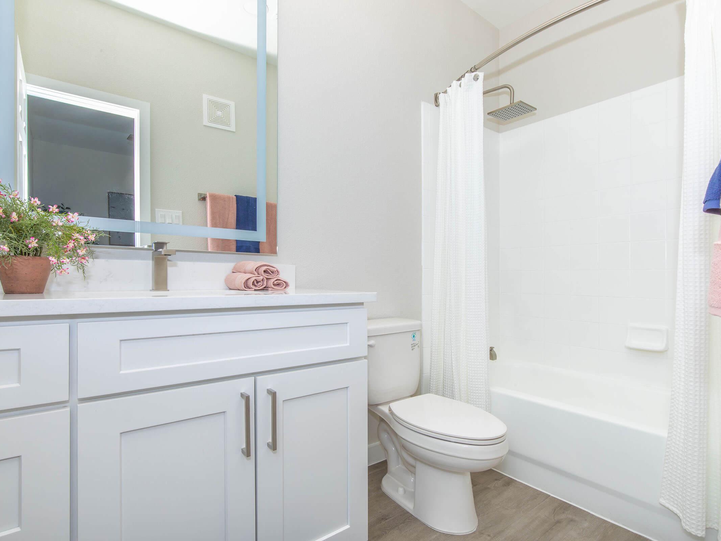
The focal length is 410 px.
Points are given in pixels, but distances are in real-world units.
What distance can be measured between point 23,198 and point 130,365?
67 cm

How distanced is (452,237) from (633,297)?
0.95 meters

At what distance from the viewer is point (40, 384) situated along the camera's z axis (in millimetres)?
789

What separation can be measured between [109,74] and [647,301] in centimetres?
247

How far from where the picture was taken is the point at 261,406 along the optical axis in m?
1.09

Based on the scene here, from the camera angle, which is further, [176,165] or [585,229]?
[585,229]

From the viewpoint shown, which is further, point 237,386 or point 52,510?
point 237,386

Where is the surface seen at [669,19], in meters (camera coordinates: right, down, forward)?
(1.47, -1.20, 2.03)

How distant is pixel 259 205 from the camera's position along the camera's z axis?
1.61 m

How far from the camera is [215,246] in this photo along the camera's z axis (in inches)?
59.2

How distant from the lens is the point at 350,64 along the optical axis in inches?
76.2

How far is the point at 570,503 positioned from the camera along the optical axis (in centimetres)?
174

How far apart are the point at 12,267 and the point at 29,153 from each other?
0.41m

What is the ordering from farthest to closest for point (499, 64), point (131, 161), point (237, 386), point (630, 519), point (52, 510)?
point (499, 64) > point (630, 519) > point (131, 161) > point (237, 386) > point (52, 510)

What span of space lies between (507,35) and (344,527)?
116 inches

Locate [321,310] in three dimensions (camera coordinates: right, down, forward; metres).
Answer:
(-0.12, 0.12, 1.22)

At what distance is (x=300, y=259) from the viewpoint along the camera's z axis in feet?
5.74

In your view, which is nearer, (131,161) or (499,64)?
(131,161)

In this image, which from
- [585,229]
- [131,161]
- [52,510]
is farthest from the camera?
[585,229]

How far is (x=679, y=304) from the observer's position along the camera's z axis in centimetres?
147

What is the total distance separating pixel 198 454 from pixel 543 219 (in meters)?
2.22

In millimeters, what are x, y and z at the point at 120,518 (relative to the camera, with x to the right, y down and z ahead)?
(-527, 544, 878)

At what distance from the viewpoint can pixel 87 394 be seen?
841mm
